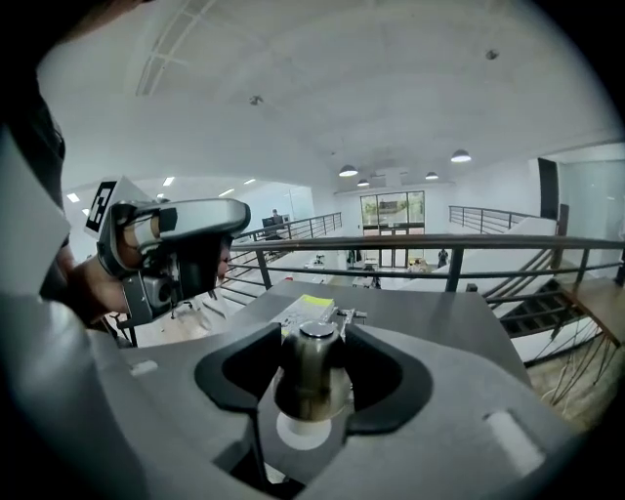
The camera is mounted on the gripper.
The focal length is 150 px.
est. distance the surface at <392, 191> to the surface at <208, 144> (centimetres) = 732
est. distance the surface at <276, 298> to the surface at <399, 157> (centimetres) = 693
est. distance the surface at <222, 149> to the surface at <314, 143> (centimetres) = 305
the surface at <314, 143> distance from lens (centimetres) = 407
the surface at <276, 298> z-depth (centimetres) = 83
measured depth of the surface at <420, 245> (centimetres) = 70
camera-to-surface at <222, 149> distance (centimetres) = 208
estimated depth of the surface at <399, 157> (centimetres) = 498
